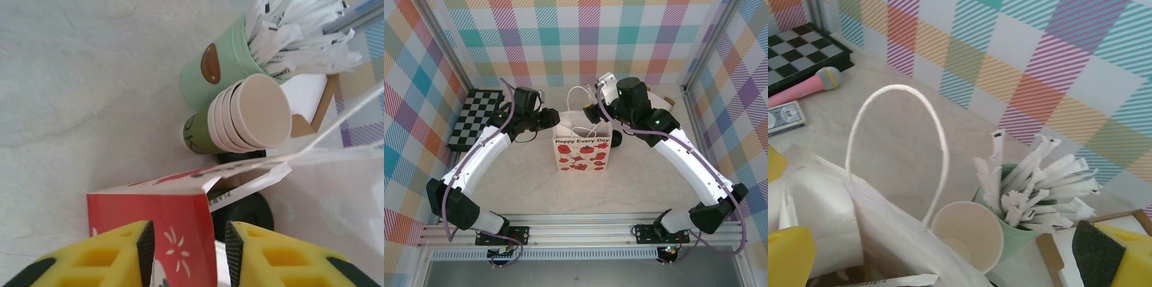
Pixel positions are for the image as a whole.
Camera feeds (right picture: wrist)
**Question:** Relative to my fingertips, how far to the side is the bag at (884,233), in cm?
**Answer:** 6.1 centimeters to the left to line up with the bag at (884,233).

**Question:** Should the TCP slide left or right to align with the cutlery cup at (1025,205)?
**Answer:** I'd say right.

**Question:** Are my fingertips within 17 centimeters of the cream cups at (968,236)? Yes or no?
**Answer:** No

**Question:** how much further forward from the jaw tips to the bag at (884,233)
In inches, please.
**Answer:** Approximately 5.3 inches.

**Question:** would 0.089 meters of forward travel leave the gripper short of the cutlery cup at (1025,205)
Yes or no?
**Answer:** Yes

